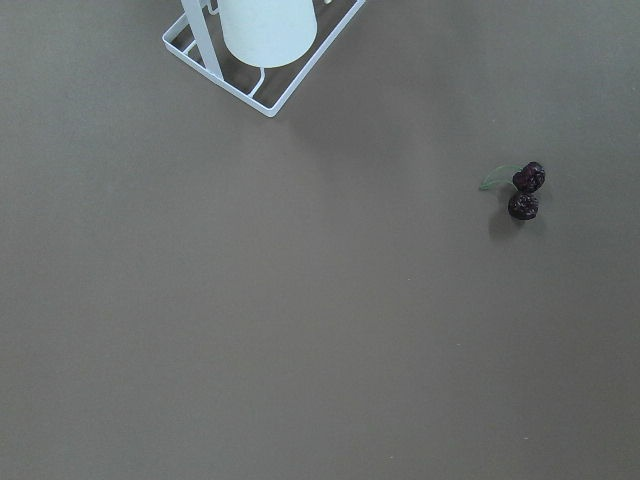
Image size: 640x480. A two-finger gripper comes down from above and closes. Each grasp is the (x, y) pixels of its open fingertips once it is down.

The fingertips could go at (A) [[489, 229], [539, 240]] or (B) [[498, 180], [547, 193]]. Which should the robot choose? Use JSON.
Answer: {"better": "B", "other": "misses"}

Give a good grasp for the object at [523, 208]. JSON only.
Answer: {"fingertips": [[497, 186], [546, 200]]}

